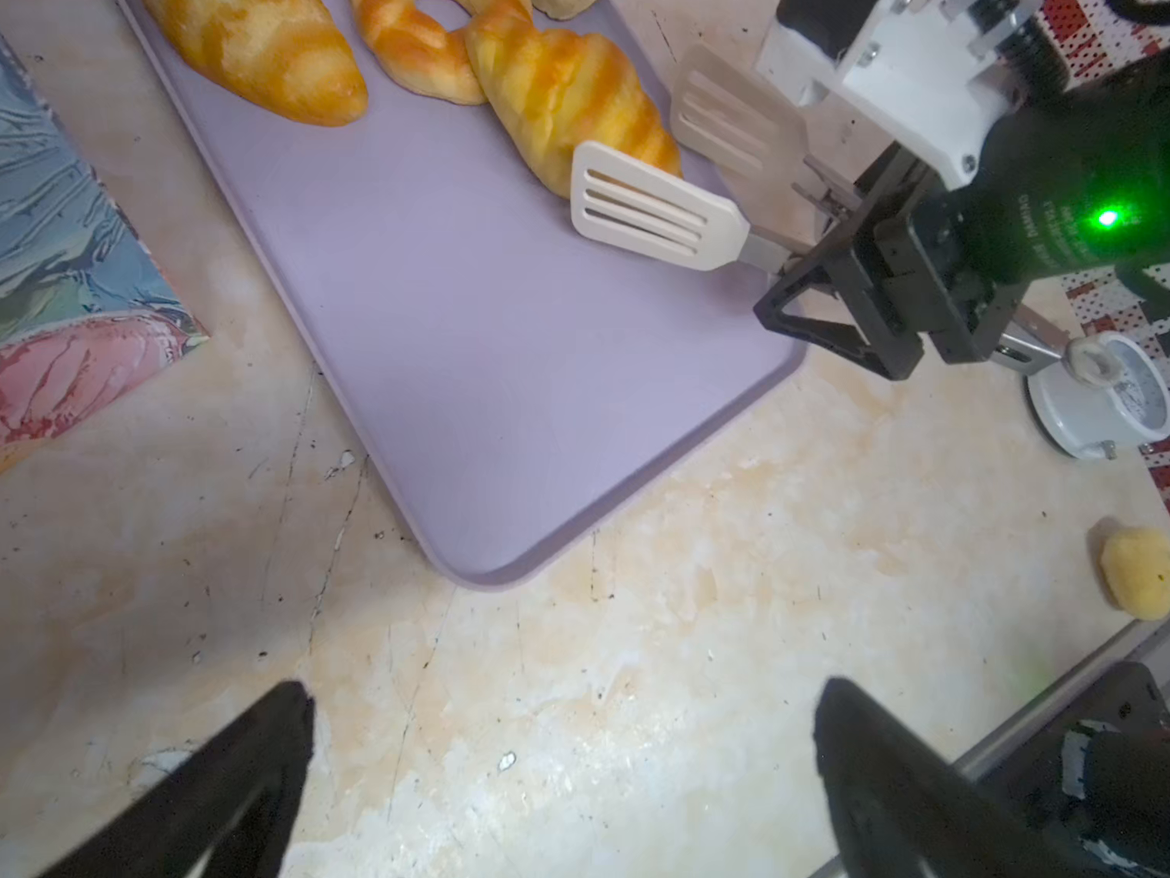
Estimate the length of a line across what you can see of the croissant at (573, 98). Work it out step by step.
Physical size ≈ 7.0 cm
Edge pixels: (511, 135), (632, 65)
Size in pixels = √((632 − 511)² + (135 − 65)²) = 140 px
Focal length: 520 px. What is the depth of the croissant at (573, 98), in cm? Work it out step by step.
Distance from the camera = focal length × physical size ÷ size in pixels = 520 × 7.0 ÷ 140 = 26.0 cm
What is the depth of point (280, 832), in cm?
8.9
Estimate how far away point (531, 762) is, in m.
0.227
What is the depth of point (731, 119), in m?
0.289
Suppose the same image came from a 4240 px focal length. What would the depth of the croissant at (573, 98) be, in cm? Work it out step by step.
Distance from the camera = focal length × physical size ÷ size in pixels = 4240 × 7.0 ÷ 140 = 212.0 cm
